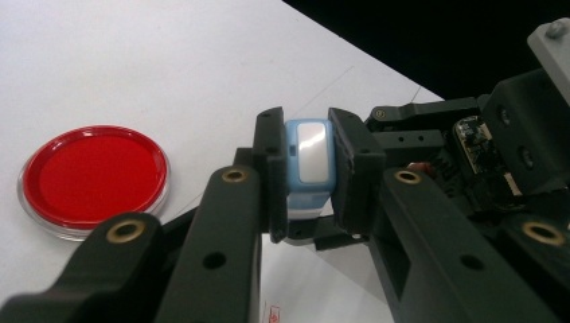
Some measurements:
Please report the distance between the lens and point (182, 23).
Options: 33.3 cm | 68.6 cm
33.3 cm
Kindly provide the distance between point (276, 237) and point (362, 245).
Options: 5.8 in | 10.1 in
5.8 in
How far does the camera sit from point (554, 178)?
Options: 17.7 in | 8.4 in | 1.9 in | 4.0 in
4.0 in
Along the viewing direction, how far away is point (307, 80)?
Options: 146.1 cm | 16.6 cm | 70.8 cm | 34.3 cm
34.3 cm
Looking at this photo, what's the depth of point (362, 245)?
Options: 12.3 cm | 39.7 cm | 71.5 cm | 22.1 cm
22.1 cm
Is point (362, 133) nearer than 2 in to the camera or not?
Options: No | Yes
No
